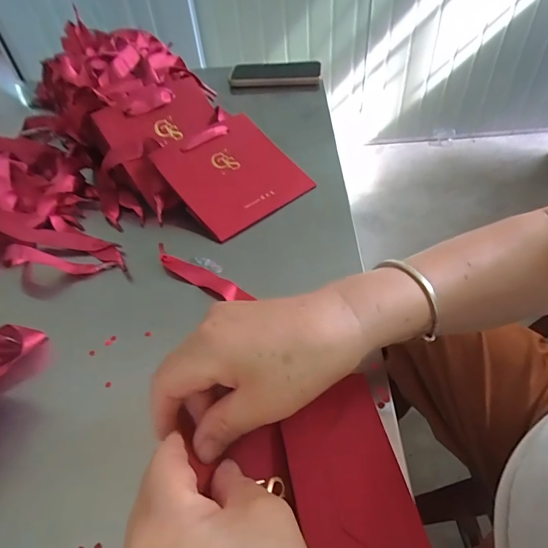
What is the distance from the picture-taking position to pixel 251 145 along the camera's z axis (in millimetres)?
462

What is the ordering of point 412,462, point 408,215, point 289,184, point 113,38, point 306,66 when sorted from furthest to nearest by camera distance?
point 408,215 > point 412,462 > point 306,66 > point 113,38 > point 289,184

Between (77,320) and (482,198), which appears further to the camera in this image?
(482,198)

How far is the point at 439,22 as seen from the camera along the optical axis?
1.748 m

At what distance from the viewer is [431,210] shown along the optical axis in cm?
171.0

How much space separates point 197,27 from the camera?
1.317 m

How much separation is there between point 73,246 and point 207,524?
0.335m

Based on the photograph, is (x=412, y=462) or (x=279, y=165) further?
(x=412, y=462)

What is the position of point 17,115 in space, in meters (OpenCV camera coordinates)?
(-0.527, -0.326, 0.785)

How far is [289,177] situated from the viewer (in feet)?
1.456

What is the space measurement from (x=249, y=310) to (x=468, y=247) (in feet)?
0.555

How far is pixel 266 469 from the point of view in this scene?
23.3 centimetres

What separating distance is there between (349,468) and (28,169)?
1.621ft

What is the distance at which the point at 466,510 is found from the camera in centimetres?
54.7

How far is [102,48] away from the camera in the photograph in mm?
551

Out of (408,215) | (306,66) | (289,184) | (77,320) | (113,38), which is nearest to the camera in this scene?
(77,320)

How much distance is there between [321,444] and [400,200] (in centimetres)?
163.7

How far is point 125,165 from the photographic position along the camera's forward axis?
43.8 centimetres

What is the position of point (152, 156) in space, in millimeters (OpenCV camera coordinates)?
(-137, -133, 430)

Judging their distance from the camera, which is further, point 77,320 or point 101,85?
point 101,85

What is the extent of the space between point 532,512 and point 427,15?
6.757ft

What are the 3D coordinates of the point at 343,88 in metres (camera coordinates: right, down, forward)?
(0.349, -0.939, 1.929)

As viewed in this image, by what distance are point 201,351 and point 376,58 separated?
1983 millimetres
